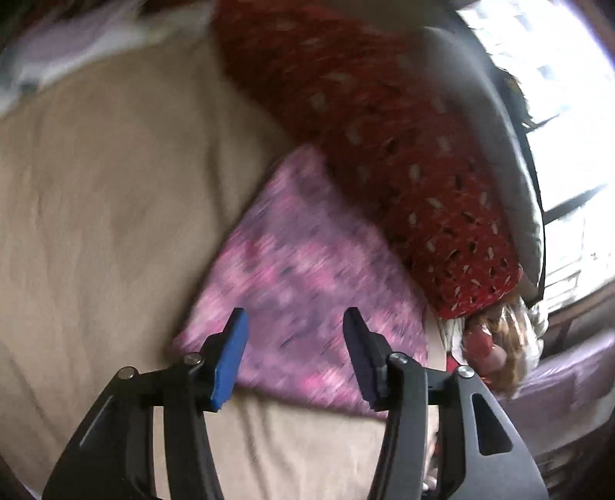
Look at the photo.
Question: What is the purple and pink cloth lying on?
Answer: The purple and pink cloth is lying on the beige fabric.

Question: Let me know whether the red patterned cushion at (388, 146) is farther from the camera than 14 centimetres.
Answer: yes

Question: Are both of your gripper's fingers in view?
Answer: Yes, both are.

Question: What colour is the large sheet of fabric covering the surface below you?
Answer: The large sheet of fabric is beige.

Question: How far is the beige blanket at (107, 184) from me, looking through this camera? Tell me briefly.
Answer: The beige blanket at (107, 184) sits about 14.5 centimetres away.

